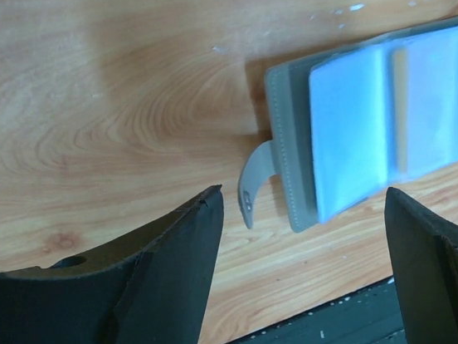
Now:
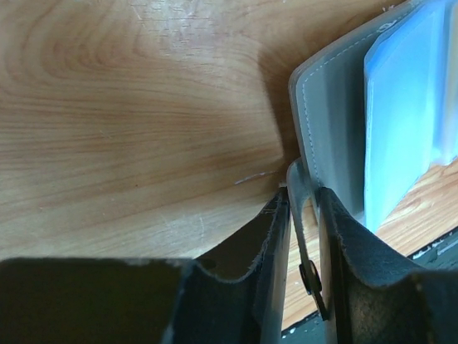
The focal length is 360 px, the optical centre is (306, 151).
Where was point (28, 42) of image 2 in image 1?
[189, 107]
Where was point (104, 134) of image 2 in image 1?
[218, 147]
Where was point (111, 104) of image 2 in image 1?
[221, 132]
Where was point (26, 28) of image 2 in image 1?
[188, 101]
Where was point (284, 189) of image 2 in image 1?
moved
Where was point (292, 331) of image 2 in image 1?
[347, 298]
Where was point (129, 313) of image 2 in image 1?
on the gripper
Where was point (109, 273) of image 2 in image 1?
on the gripper
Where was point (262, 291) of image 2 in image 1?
on the gripper
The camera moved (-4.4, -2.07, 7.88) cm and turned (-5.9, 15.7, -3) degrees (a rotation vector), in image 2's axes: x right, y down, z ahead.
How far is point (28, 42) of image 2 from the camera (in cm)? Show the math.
Same point in image 1: (189, 107)
Lens distortion: too large to triangulate
Estimated depth ≈ 7.7 cm
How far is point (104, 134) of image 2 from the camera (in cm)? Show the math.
Same point in image 1: (218, 147)
Lens distortion: small
With the camera's turn undone = (218, 147) rotated by (5.9, -15.7, 3) degrees = (103, 99)
Disparity in y = 99 - 134 = -35 px
Pixels from centre = 99 - 151 = -52 px
Depth = (focal length × move down - pixels from centre × move ahead) / disparity = (360 × (-2.07) - (-52) × 7.88) / (-35) = (-745.2 - (-409.76)) / (-35) = -335.44 / (-35) = 9.6 cm
